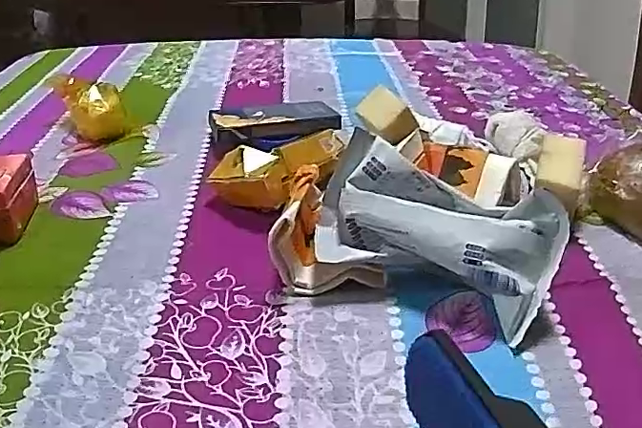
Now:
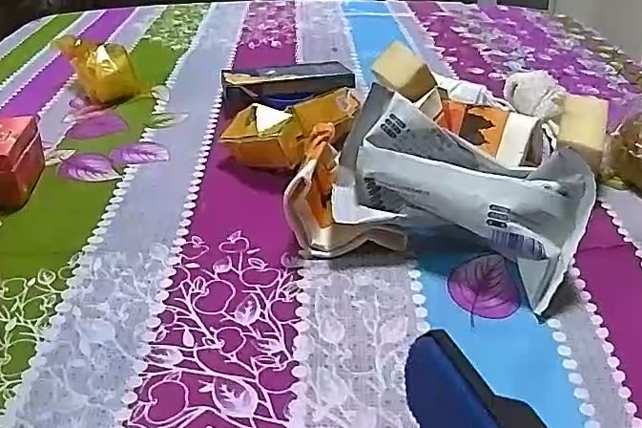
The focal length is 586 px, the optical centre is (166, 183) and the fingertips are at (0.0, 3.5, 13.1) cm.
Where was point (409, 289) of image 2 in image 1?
[388, 325]
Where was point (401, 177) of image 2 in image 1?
[381, 218]
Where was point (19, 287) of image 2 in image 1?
[14, 320]
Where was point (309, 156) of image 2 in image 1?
[293, 197]
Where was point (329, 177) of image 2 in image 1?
[312, 217]
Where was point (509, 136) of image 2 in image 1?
[488, 176]
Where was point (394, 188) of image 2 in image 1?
[374, 229]
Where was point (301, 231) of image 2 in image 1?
[285, 270]
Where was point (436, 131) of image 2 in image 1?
[415, 173]
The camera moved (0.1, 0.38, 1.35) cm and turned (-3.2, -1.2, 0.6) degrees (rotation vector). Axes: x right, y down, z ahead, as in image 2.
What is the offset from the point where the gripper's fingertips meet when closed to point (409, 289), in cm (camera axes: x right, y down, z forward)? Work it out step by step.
Same point in image 1: (388, 325)
Lens distortion: too large to triangulate
Depth: about 26.0 cm
Right of the camera: about 11.7 cm
Down from the camera: about 5.1 cm
Offset = (right, down, depth) - fingertips = (11.7, 5.1, 26.0) - (0.0, 3.5, 13.1) = (11.7, 1.6, 12.9) cm
Between the fingers? no
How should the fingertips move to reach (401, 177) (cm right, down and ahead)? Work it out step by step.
Same point in image 1: (381, 218)
Lens distortion: too large to triangulate
Depth: about 27.1 cm
Right of the camera: about 11.5 cm
Down from the camera: about -0.3 cm
Offset = (right, down, depth) - fingertips = (11.5, -0.3, 27.1) - (0.0, 3.5, 13.1) = (11.5, -3.8, 14.0) cm
Between the fingers? no
